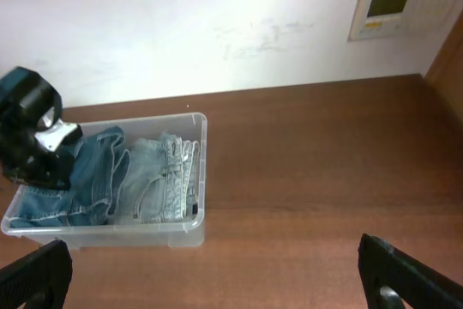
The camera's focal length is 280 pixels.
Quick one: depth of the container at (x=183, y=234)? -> 0.501 m.
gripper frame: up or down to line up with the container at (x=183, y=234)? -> Down.
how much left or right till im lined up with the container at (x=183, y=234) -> 0.037 m to the left.
